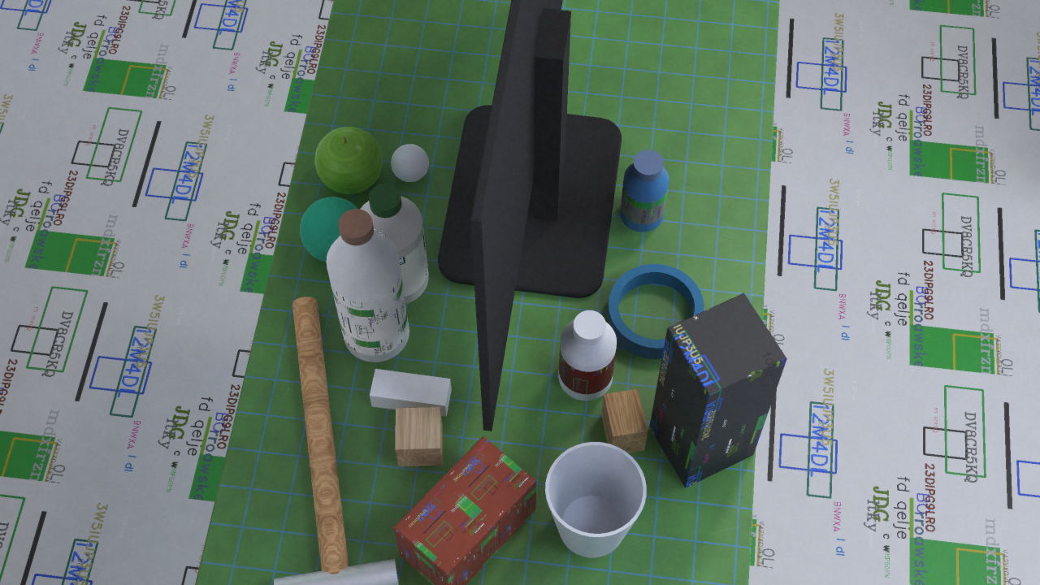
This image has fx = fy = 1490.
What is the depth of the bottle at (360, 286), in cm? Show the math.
True size ≈ 6.4 cm
Opposite edges: (332, 291), (401, 279)
Size in the image = √((401 − 332)² + (291 − 279)²) = 70 px
Distance = focal length × true size / size in the image = 1490 × 6.4 / 70 = 136.2 cm
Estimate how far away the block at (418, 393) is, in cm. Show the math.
True size ≈ 7.6 cm
Opposite edges: (371, 387), (449, 397)
Size in the image = √((449 − 371)² + (397 − 387)²) = 79 px
Distance = focal length × true size / size in the image = 1490 × 7.6 / 79 = 143.3 cm
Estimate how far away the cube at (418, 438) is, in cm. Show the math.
True size ≈ 5.5 cm
Opposite edges: (418, 408), (418, 465)
Size in the image = 465 − 408 = 57 px
Distance = focal length × true size / size in the image = 1490 × 5.5 / 57 = 143.8 cm
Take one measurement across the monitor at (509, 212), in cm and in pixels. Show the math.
True size ≈ 16.8 cm
Opposite edges: (449, 205), (609, 226)
Size in the image = √((609 − 449)² + (226 − 205)²) = 161 px
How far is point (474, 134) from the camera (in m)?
1.59
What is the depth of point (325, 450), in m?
1.40
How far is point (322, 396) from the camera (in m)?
1.43
